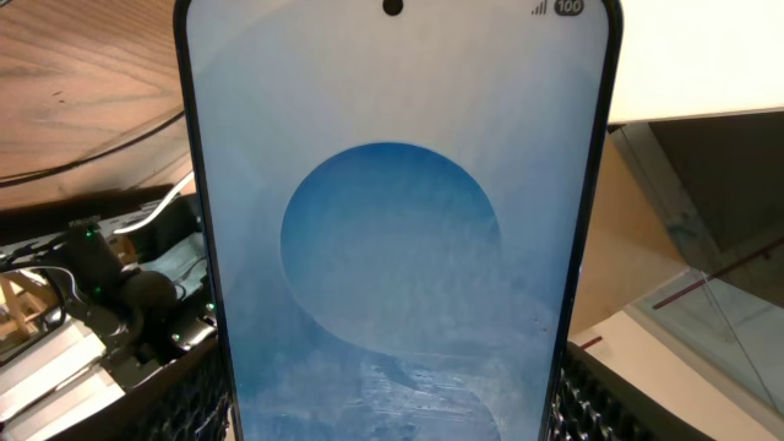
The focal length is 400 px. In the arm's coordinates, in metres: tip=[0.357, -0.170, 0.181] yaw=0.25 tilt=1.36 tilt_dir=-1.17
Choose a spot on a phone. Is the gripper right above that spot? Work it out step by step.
Phone: at (398, 116)
Spot straight below the gripper: (390, 361)
Offset right in the picture ≈ 0.034 m
Offset up in the picture ≈ 0.013 m
Picture right, in the arm's axes = (cos(yaw), sin(yaw)) = (cos(0.25), sin(0.25)) = (0.969, 0.247)
Picture up, in the arm's axes = (-sin(yaw), cos(yaw)) = (-0.247, 0.969)
Move = offset right × picture right + offset up × picture up = 0.034 × (0.969, 0.247) + 0.013 × (-0.247, 0.969) = (0.030, 0.021) m
Target = tip + move = (0.357, -0.170) + (0.030, 0.021) = (0.387, -0.149) m
Distance to move = √(0.030² + 0.021²) = 0.037 m
Lined up (within 0.02 m)? 0.037 ≥ 0.02, so no
